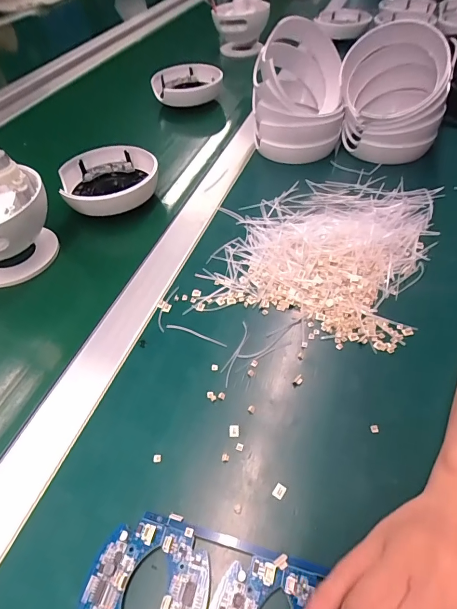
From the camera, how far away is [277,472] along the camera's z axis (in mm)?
243

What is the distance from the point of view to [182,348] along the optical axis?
0.311 meters

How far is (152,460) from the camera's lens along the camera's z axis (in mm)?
253

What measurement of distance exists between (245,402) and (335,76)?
1.461ft

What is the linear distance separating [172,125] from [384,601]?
67.3 centimetres

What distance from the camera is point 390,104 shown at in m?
0.540

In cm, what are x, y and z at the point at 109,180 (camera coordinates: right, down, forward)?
(-15.0, -15.7, 47.4)

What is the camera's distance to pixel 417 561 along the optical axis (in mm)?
162

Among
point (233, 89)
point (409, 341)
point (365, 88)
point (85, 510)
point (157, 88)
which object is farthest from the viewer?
point (233, 89)

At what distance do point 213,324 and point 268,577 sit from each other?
18.4cm

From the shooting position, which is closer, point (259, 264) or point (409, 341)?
point (409, 341)

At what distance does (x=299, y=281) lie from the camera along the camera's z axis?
0.343m

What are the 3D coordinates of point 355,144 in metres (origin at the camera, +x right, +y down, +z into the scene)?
(0.170, -0.214, 0.504)

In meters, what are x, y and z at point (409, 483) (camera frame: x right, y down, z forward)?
(0.112, 0.111, 0.232)

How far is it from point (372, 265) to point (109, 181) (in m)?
0.332

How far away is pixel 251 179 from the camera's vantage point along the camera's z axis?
530 millimetres

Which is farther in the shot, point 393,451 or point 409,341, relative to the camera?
point 409,341

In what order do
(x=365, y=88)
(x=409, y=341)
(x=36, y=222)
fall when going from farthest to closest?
(x=365, y=88) → (x=36, y=222) → (x=409, y=341)

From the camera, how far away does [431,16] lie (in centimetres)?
88.6

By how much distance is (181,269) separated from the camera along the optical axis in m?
0.368

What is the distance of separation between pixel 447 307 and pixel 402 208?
0.140 m

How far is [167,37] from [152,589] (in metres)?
1.074

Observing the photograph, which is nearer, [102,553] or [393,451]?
[102,553]
